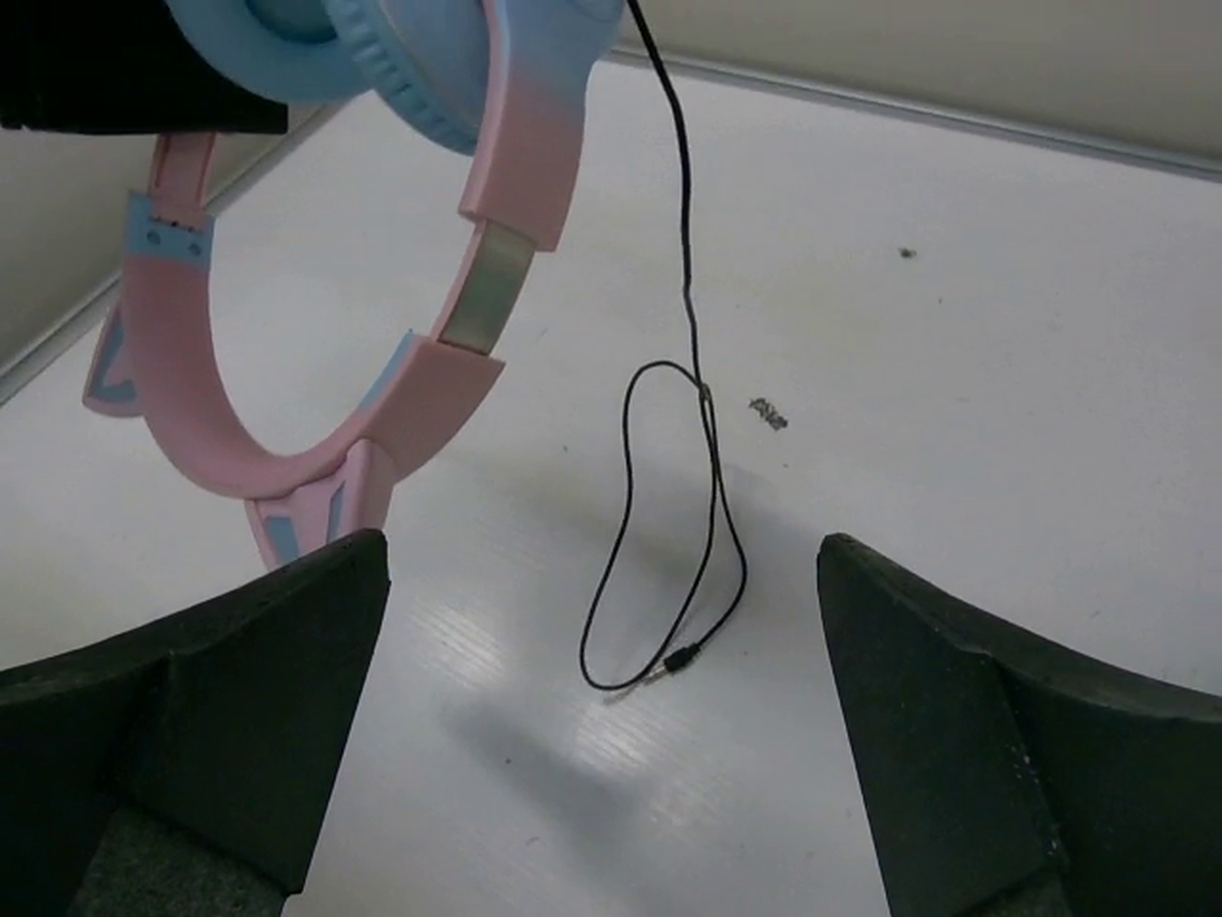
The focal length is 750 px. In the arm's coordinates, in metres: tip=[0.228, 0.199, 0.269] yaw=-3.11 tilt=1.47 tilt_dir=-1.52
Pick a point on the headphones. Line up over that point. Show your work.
Headphones: at (506, 67)
Going straight down, the gripper lands at: (711, 788)
Offset right in the image ~ -0.016 m
Offset up in the image ~ 0.103 m
Image right, in the arm's axes = (cos(yaw), sin(yaw)) = (cos(-3.11), sin(-3.11)) = (-1.000, -0.032)
Image up, in the arm's axes = (-sin(yaw), cos(yaw)) = (0.032, -1.000)
Move = offset right * image right + offset up * image up = -0.016 * (-1.000, -0.032) + 0.103 * (0.032, -1.000) = (0.019, -0.102) m
New position = tip + move = (0.228, 0.199) + (0.019, -0.102) = (0.247, 0.097) m
Distance to move = sqrt(0.019**2 + (-0.102)**2) = 0.104 m
Lined up before moving (within 0.02 m)? 0.104 >= 0.02, so no
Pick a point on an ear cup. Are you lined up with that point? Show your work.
Ear cup: at (417, 48)
Going straight down, the gripper lands at: (711, 788)
Offset right in the image ~ -0.040 m
Offset up in the image ~ 0.119 m
Image right, in the arm's axes = (cos(yaw), sin(yaw)) = (cos(-3.11), sin(-3.11)) = (-1.000, -0.032)
Image up, in the arm's axes = (-sin(yaw), cos(yaw)) = (0.032, -1.000)
Move = offset right * image right + offset up * image up = -0.040 * (-1.000, -0.032) + 0.119 * (0.032, -1.000) = (0.044, -0.118) m
New position = tip + move = (0.228, 0.199) + (0.044, -0.118) = (0.272, 0.081) m
Distance to move = sqrt(0.044**2 + (-0.118)**2) = 0.126 m
Lined up (within 0.02 m)? 0.126 >= 0.02, so no
